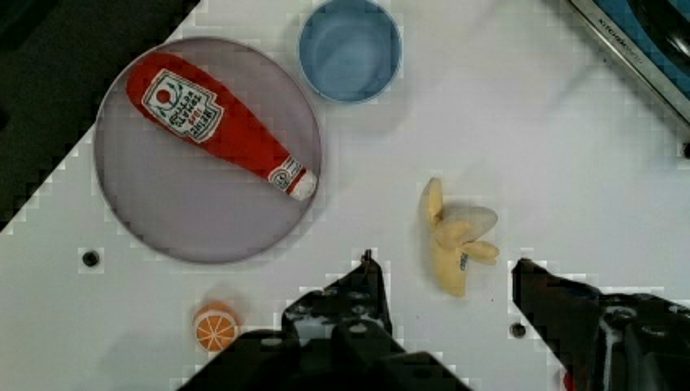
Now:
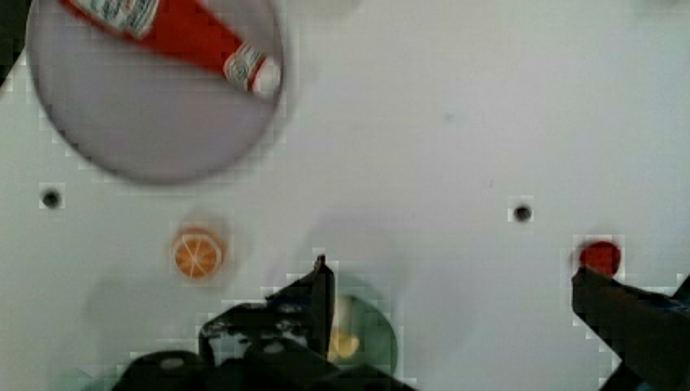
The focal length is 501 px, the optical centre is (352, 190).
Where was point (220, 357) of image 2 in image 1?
on the gripper
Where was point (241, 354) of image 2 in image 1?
on the gripper
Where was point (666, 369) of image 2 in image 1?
on the gripper
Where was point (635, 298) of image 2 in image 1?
on the gripper
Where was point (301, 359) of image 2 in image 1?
on the gripper
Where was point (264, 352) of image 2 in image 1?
on the gripper
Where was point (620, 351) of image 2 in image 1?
on the gripper
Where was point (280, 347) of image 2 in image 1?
on the gripper
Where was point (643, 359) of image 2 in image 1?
on the gripper
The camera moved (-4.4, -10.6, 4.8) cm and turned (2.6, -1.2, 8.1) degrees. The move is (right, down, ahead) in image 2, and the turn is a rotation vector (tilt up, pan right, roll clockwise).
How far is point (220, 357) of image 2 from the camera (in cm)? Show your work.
Match in image 1: it moves with the camera, so can't triangulate
Depth by eye ≈ 10.3 cm
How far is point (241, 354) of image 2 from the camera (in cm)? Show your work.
Match in image 1: it moves with the camera, so can't triangulate
Depth by eye ≈ 10.4 cm
